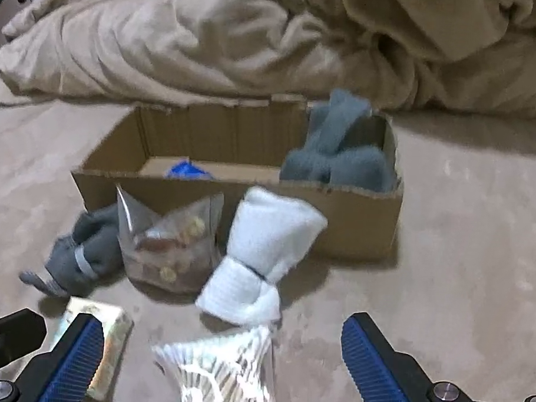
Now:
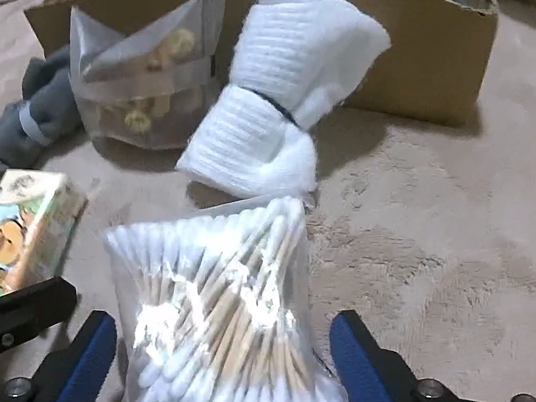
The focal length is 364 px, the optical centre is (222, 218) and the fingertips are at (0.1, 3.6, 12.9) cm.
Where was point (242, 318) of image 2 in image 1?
[238, 391]
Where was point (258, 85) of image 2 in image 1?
[245, 260]
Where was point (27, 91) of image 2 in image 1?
[79, 237]
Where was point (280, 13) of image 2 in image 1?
[257, 214]
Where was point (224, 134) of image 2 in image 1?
[224, 289]
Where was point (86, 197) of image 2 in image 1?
[133, 320]
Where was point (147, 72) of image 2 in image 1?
[176, 247]
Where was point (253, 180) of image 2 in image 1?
[241, 316]
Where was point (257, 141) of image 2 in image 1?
[244, 293]
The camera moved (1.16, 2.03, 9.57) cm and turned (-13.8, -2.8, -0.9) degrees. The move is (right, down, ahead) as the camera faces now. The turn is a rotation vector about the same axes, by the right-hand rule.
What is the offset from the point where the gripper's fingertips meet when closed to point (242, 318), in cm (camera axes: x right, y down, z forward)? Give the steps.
Match in image 1: (238, 391)
Lens distortion: too large to triangulate
Depth ≈ 9.8 cm
Right of the camera = (x - centre x) × depth / focal length = (242 - 222) × 9.8 / 364 = 0.5 cm
Down from the camera = (y - centre y) × depth / focal length = (318 - 218) × 9.8 / 364 = 2.7 cm
From the fingertips = (right, down, depth) - fingertips = (0.5, 2.7, 9.8) - (0.1, 3.6, 12.9) = (0.4, -0.9, -3.1) cm
Between the fingers? maybe
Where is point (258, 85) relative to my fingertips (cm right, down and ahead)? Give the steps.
Match in image 1: (245, 260)
Lens distortion: too large to triangulate
Depth ≈ 12.4 cm
Right of the camera ≈ 1.3 cm
Down from the camera ≈ -4.7 cm
From the fingertips = (right, down, depth) - fingertips = (1.3, -4.7, 12.4) - (0.1, 3.6, 12.9) = (1.2, -8.3, -0.5) cm
Between the fingers? no
